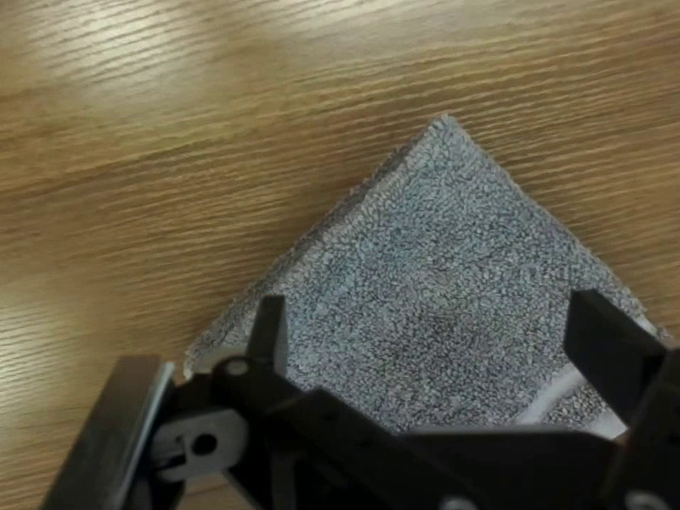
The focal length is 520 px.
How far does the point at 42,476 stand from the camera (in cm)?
30.2

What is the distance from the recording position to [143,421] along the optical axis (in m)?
0.095

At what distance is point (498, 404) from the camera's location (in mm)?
256

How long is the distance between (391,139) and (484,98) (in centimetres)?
4.7

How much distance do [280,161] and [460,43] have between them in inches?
3.96

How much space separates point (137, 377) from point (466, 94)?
0.651 ft

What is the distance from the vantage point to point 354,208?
0.236 m

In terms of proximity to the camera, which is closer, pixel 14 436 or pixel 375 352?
pixel 375 352

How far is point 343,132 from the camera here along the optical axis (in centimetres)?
25.1

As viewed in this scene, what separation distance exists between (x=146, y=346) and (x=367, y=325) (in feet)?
0.398

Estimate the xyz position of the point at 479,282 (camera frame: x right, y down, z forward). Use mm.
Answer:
(66, 13, 244)

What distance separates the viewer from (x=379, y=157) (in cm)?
25.3

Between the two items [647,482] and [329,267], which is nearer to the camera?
[647,482]

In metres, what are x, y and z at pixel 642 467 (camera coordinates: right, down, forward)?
(0.044, 0.031, 0.075)

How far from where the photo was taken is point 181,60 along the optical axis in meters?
0.246

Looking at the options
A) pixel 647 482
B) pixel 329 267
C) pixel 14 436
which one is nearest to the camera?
pixel 647 482

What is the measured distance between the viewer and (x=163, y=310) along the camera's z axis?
0.275 metres

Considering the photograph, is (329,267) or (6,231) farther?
(6,231)

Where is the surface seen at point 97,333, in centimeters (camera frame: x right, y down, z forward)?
(-13.0, 4.2, 28.0)

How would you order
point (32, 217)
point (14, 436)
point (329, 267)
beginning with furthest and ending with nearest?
point (14, 436) → point (32, 217) → point (329, 267)

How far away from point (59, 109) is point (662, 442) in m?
0.273

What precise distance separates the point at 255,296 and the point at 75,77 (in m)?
0.135

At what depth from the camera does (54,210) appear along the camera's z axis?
0.265 m
